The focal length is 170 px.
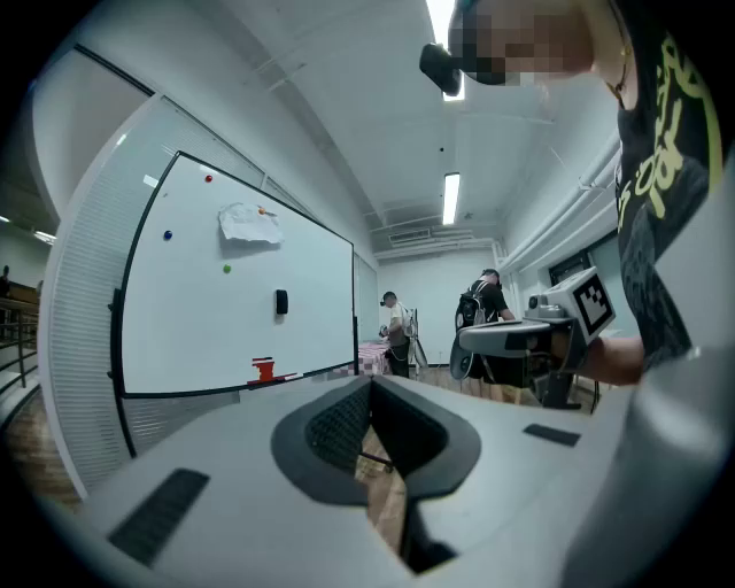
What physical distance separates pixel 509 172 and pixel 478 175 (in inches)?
26.61

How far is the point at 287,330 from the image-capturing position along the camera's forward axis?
0.752 meters

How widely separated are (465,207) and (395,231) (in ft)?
6.398

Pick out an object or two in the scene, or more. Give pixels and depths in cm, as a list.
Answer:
- eraser [283, 302]: 71.9 cm

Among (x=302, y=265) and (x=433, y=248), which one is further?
(x=433, y=248)

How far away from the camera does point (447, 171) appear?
2.774 metres

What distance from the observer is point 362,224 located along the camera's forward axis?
163.79 inches

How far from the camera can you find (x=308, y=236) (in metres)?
0.962

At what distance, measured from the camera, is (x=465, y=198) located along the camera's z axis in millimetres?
3280

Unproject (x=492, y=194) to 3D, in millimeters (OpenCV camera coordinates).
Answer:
(2742, -2176, 3086)

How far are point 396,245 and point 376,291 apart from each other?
4.807 feet

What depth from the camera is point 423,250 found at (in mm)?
4501

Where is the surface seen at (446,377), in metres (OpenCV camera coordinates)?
(1.454, 1.616, 2.922)

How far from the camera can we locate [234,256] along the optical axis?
0.588 m

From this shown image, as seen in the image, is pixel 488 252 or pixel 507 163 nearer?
pixel 507 163

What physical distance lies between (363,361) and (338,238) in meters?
1.057

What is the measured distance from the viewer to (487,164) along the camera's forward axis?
2.379 m

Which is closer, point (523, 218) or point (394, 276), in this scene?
point (523, 218)
